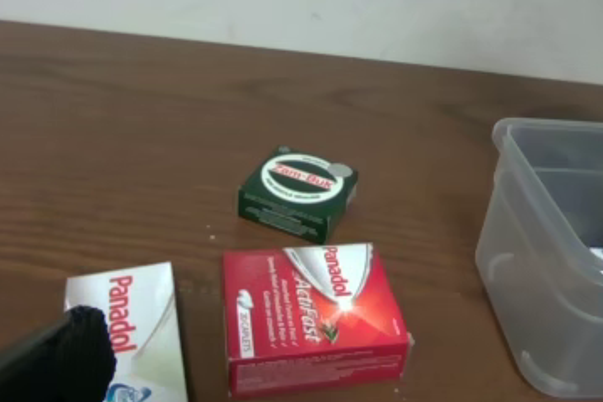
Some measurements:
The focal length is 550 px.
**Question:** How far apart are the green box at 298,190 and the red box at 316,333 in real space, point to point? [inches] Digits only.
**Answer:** 4.6

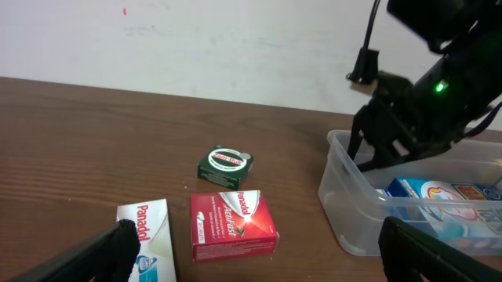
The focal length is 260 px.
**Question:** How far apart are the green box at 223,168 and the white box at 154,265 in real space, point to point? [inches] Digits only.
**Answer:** 6.3

